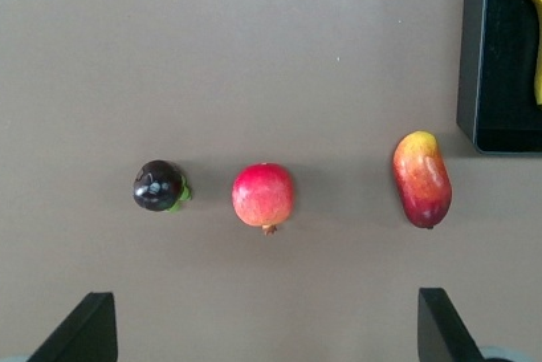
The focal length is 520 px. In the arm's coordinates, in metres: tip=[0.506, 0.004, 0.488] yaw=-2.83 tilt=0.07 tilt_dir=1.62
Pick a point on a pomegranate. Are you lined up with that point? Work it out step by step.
Pomegranate: at (263, 196)
Going straight down, the gripper lands at: (301, 97)
Offset right in the picture ≈ -0.047 m
Offset up in the picture ≈ -0.109 m
Picture right, in the arm's axes = (cos(yaw), sin(yaw)) = (cos(-2.83), sin(-2.83)) = (-0.952, -0.307)
Picture up, in the arm's axes = (-sin(yaw), cos(yaw)) = (0.307, -0.952)
Move = offset right × picture right + offset up × picture up = -0.047 × (-0.952, -0.307) + (-0.109) × (0.307, -0.952) = (0.011, 0.118) m
New position = tip + move = (0.506, 0.004) + (0.011, 0.118) = (0.517, 0.122) m
Distance to move = √(0.011² + 0.118²) = 0.119 m
Lined up (within 0.02 m)? 0.119 ≥ 0.02, so no
